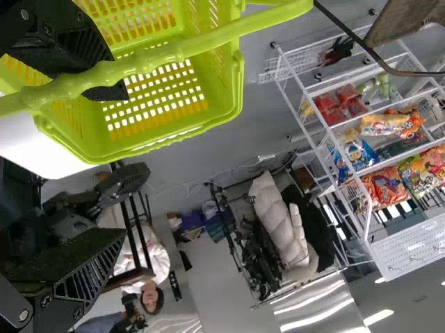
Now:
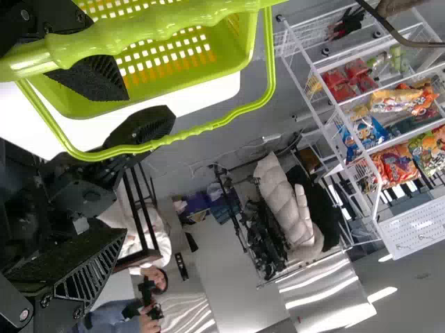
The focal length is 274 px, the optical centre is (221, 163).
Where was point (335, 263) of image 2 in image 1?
[330, 285]
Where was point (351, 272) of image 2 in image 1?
[346, 294]
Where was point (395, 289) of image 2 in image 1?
[392, 312]
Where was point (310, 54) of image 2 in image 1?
[303, 79]
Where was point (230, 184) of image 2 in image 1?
[225, 202]
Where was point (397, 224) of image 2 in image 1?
[388, 245]
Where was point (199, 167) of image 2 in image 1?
[195, 185]
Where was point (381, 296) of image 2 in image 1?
[377, 319]
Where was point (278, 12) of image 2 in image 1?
[272, 40]
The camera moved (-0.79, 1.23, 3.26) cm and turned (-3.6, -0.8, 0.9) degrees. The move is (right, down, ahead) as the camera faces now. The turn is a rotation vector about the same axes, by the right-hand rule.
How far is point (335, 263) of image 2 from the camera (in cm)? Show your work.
Match in image 1: (330, 285)
Lens distortion: small
Without the rotation = (330, 285) rotated by (3.6, 0.8, -0.9) degrees = (333, 264)
Shift in x = 333 - 335 = -2 px, too small to triangulate
Depth by eye: about 349.7 cm
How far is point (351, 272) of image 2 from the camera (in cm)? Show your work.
Match in image 1: (346, 294)
Lens distortion: small
Without the rotation = (346, 294) rotated by (3.6, 0.8, -0.9) degrees = (349, 272)
Shift in x = 349 - 351 = -2 px, too small to triangulate
Depth by eye: about 346.8 cm
